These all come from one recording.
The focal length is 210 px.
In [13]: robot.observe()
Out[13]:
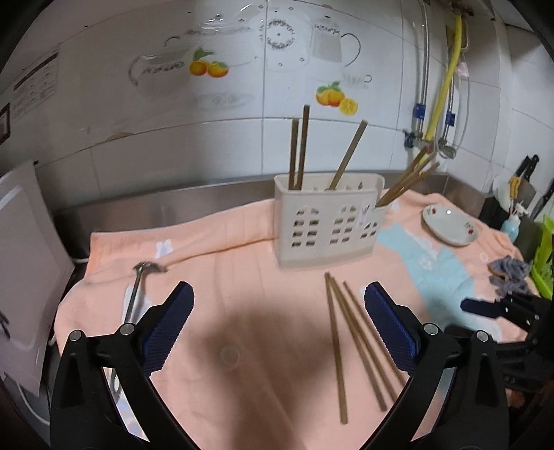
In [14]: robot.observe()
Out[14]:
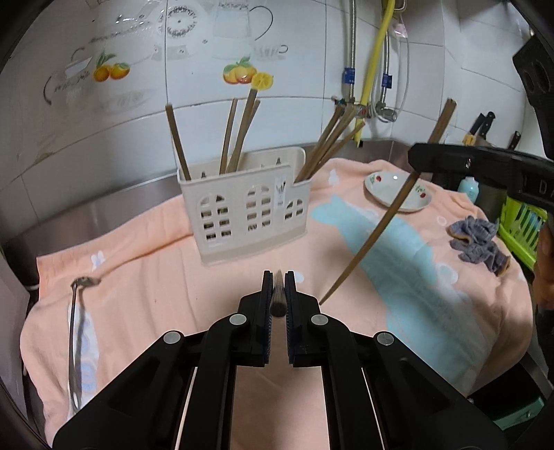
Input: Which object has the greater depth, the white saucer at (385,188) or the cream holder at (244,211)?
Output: the white saucer
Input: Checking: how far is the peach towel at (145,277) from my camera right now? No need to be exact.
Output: 280 mm
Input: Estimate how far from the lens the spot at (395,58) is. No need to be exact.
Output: 436 mm
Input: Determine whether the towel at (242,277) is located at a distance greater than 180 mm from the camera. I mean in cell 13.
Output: yes
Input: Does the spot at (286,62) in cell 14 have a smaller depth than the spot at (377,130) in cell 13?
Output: yes
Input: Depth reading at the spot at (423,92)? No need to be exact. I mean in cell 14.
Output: 435 mm
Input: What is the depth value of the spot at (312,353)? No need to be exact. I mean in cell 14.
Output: 67 mm
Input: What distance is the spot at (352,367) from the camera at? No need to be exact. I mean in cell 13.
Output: 204 mm
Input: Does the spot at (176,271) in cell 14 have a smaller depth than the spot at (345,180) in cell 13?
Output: yes
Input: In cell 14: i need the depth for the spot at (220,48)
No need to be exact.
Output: 260 mm
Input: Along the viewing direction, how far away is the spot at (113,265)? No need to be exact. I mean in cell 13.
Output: 294 mm
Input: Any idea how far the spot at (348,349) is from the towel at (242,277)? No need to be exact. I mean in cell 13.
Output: 192 mm
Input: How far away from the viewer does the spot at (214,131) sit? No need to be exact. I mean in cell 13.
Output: 327 mm
